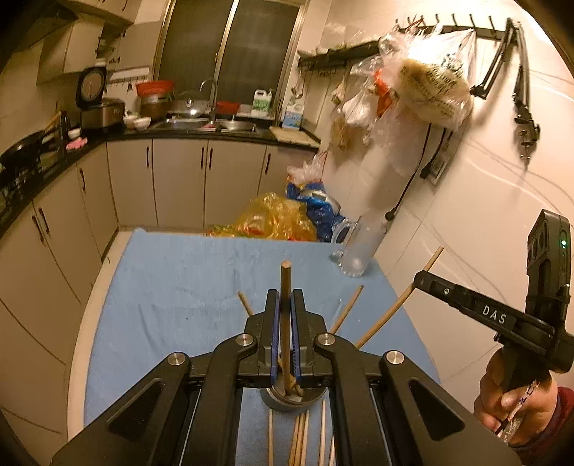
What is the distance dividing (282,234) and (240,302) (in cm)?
38.1

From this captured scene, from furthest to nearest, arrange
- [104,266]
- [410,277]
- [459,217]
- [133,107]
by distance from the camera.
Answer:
[133,107]
[104,266]
[410,277]
[459,217]

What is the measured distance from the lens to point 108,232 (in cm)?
118.9

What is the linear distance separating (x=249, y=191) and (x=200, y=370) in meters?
1.463

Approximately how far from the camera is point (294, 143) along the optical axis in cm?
129.2

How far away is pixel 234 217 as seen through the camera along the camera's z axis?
61.99 inches

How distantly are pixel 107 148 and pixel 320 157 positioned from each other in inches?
55.11

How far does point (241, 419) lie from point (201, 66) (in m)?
2.043

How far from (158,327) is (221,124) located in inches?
54.57

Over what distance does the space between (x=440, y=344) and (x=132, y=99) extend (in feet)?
7.609

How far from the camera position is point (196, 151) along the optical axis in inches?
47.13

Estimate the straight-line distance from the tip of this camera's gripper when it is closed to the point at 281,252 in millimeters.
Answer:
442

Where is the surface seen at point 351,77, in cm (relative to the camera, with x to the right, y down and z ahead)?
(34.5, -85.2, 90.2)

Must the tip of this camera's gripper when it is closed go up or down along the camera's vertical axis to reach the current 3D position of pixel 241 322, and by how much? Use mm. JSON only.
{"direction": "down", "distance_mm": 124}

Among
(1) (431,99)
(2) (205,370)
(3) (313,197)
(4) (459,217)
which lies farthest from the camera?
(3) (313,197)

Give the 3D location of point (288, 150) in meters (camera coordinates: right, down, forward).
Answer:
(0.016, -0.563, 1.322)

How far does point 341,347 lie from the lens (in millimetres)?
73

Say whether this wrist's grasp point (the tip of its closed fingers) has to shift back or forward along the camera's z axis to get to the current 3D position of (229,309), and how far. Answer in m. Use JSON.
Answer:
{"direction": "forward", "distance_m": 0.274}

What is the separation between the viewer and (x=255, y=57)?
1.339 m

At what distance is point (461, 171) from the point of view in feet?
1.480

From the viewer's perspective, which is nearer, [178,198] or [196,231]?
[178,198]

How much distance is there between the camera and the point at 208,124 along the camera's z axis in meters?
1.260

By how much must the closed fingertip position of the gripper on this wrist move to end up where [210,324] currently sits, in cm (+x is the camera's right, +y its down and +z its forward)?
(-14.0, 12.3, 23.7)

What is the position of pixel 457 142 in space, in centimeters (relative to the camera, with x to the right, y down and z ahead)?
(49.3, -27.6, 44.3)

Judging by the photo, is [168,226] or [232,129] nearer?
[232,129]

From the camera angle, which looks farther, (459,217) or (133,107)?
(133,107)

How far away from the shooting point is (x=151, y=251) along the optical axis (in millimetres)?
458
